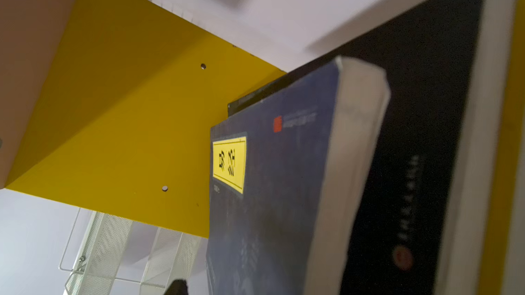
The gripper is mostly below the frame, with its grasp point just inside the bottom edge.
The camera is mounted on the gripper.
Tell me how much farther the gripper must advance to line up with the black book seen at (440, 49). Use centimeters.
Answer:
1.7 cm or so.
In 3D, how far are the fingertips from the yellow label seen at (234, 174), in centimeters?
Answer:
6.5 cm from the fingertips.
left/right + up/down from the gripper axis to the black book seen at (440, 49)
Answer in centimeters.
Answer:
Move 6.6 cm right and 8.2 cm up.
